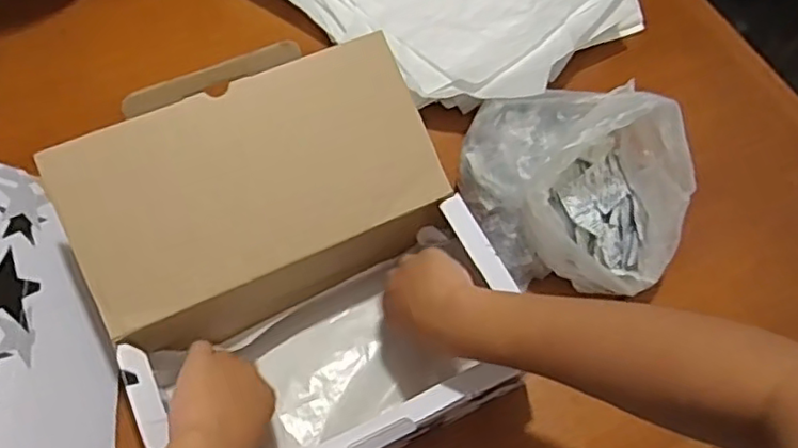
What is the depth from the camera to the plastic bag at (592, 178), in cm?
57.8
